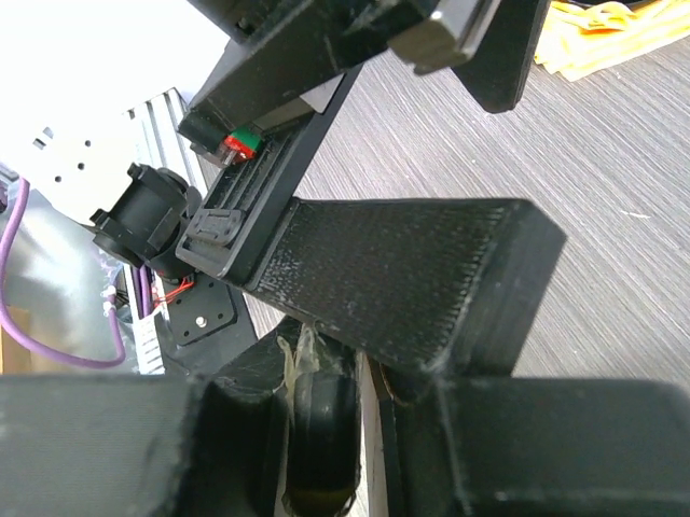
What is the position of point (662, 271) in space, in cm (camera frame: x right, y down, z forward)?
(27.3, 1.2, 36.1)

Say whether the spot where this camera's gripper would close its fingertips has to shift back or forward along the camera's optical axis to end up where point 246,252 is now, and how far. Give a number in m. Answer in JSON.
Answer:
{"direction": "back", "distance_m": 0.065}

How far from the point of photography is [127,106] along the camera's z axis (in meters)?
0.636

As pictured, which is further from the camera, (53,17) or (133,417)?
(53,17)

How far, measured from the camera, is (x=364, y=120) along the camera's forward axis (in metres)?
0.521

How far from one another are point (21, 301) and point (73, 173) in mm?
312

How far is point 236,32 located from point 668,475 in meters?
0.085

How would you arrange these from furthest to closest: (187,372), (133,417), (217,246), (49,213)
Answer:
(49,213)
(187,372)
(217,246)
(133,417)

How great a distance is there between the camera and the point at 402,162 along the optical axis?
479 mm

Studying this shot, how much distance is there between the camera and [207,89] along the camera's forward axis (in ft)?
0.288

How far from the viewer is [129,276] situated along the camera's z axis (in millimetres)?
499

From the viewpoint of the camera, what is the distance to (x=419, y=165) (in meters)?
0.472

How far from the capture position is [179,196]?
0.386 meters

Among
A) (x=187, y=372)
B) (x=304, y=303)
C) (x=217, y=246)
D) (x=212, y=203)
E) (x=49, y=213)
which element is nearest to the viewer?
(x=304, y=303)

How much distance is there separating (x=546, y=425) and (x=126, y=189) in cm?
38.0

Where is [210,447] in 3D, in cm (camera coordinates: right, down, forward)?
(-1.2, 1.7, 3.8)

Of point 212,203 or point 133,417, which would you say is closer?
point 133,417

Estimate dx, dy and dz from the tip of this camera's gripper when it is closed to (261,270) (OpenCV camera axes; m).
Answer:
(-0.014, -0.015, -0.064)

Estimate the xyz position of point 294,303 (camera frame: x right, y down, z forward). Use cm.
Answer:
(-0.9, 0.8, 7.1)

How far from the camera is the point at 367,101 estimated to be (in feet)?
1.752

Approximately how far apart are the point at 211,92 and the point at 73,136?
28.6 centimetres

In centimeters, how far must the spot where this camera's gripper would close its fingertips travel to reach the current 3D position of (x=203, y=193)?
43.5

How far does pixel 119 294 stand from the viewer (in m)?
0.491

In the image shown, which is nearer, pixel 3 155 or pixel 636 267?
pixel 3 155

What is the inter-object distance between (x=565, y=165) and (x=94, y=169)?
0.433 m

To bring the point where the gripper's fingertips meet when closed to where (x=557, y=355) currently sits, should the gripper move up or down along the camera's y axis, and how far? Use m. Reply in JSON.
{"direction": "down", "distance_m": 0.064}

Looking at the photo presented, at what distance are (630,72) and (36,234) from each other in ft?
2.503
